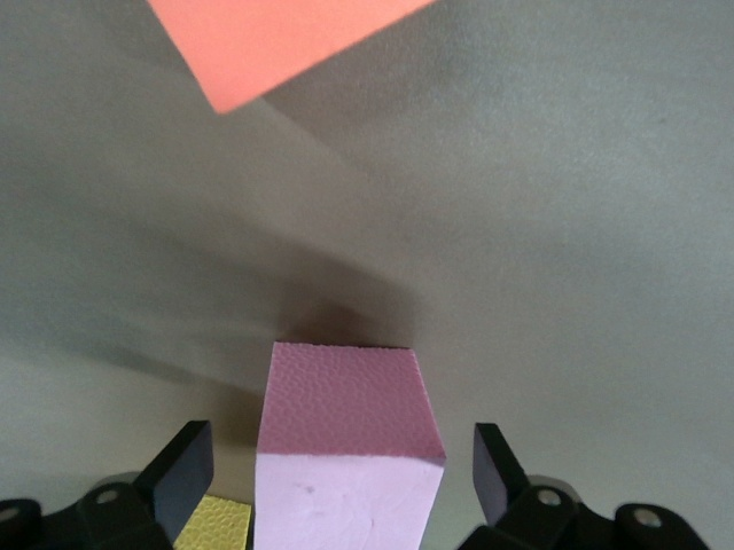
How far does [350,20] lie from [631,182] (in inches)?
5.25

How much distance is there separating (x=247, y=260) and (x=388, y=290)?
5.6cm

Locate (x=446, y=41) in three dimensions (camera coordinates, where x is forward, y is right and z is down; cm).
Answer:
(13.9, 2.4, -7.5)

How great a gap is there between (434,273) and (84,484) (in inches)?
7.57

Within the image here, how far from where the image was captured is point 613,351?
20.3 centimetres

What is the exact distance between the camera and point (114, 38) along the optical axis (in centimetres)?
13.0

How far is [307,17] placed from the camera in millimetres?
80

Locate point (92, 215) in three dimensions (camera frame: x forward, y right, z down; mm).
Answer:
(153, -96, -22)

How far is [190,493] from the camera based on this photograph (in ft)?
0.44

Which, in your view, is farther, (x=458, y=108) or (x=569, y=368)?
(x=569, y=368)

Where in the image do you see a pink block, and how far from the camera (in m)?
[344, 440], 0.141 m

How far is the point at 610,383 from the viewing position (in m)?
0.21

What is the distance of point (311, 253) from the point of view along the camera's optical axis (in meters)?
0.17

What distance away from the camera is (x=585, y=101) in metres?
0.15

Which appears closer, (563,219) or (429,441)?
(429,441)

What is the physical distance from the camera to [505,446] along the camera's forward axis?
0.13m

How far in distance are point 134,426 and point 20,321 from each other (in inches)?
2.53
